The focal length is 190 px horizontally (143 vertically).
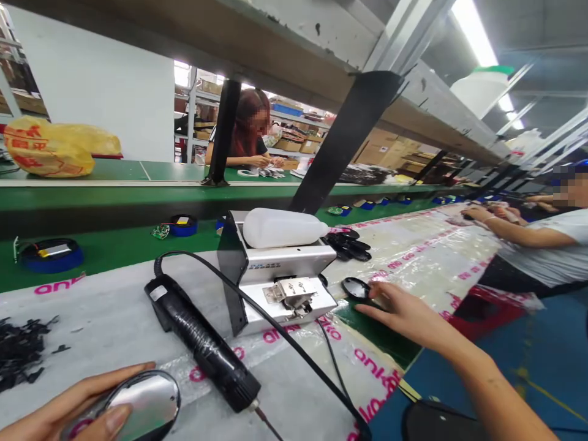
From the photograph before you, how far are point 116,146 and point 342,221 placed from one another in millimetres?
880

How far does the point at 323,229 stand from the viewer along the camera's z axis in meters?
0.27

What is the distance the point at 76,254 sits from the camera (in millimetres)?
237

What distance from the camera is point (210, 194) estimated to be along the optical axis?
59.7 cm

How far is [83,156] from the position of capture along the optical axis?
430 mm

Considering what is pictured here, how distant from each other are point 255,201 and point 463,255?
0.75m

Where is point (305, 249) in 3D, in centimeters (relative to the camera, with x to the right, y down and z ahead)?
(1.3, 4.9, 25.2)

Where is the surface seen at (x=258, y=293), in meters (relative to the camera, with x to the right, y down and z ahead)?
(-0.045, 0.121, 0.235)

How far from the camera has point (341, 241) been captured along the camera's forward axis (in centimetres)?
55.2

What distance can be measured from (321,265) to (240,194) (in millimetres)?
478

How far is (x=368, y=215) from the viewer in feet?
3.31

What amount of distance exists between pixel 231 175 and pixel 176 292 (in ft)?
2.60

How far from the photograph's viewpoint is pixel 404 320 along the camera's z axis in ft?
1.06

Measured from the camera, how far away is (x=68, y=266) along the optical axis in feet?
0.75

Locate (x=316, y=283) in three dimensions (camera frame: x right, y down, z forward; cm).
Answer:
(2.9, 12.0, 28.9)

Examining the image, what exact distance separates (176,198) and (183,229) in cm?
21.2

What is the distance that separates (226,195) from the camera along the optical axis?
616 millimetres
